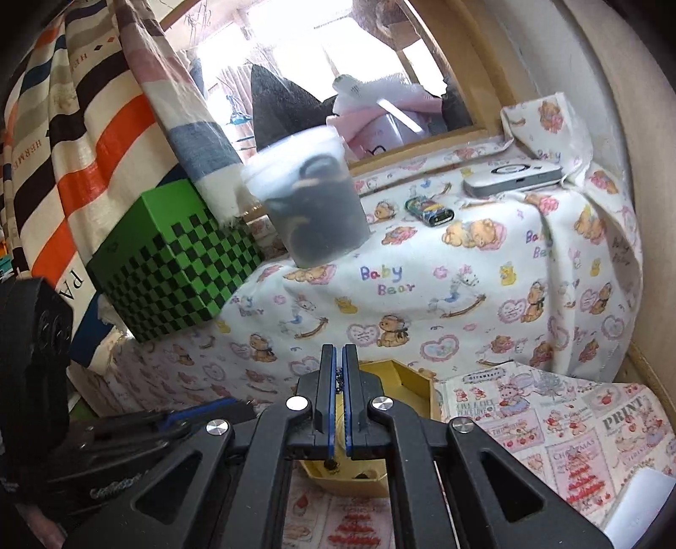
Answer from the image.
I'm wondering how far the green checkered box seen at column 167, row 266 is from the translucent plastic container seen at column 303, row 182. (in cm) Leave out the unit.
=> 14.1
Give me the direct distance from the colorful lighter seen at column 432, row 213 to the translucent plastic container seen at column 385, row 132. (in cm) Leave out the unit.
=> 20.4
